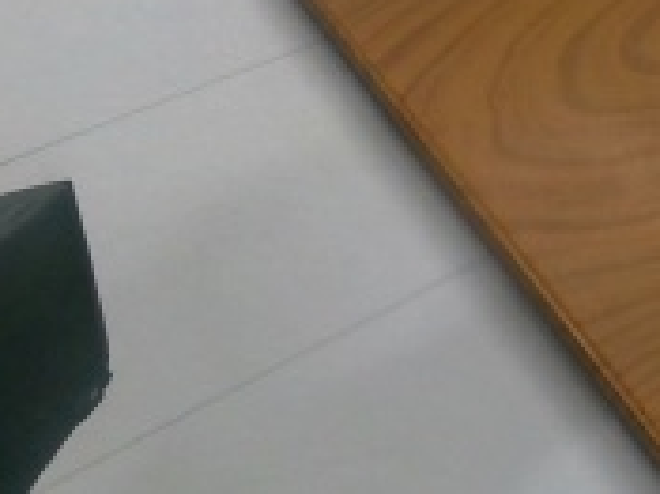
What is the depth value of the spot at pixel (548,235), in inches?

8.7 in.

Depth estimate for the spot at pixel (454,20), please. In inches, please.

10.3 in.

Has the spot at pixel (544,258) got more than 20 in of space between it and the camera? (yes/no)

No.

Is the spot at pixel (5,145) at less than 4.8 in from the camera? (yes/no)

No.

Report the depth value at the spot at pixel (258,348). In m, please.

0.206 m.

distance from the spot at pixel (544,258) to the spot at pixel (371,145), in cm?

6.0 cm.

